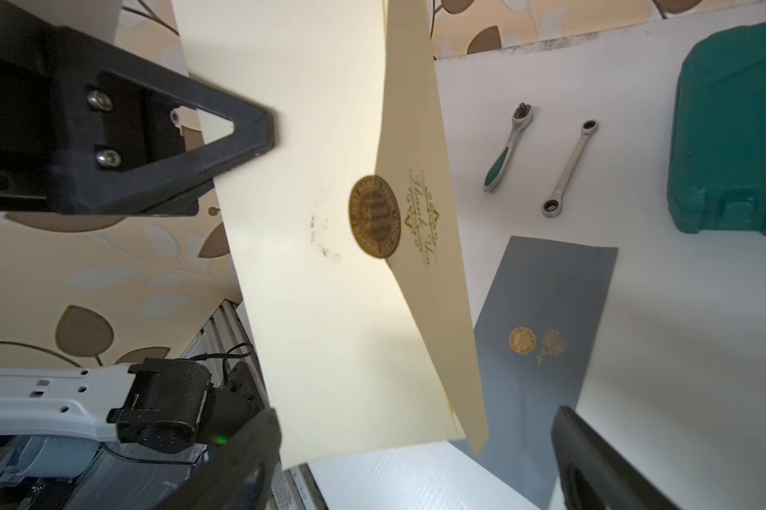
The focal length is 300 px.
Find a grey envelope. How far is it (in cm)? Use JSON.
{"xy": [544, 303], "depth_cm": 29.7}
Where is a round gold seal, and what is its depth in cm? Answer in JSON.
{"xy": [521, 339], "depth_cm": 29.2}
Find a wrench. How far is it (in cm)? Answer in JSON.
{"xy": [553, 204], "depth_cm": 34.5}
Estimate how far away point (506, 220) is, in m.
0.371
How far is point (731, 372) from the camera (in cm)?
20.6
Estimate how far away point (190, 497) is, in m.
0.064
